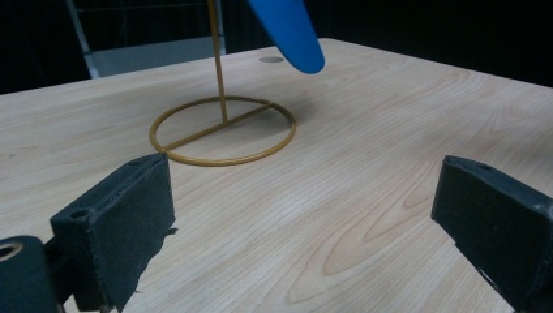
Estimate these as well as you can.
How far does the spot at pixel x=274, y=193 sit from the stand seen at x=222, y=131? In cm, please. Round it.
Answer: 12 cm
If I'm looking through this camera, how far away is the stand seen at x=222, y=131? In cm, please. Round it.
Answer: 31 cm
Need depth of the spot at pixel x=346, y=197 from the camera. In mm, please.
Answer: 224 mm
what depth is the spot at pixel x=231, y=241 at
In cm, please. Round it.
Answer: 19 cm
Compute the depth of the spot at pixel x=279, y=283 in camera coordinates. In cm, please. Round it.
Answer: 16 cm
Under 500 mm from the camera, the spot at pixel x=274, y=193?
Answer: yes
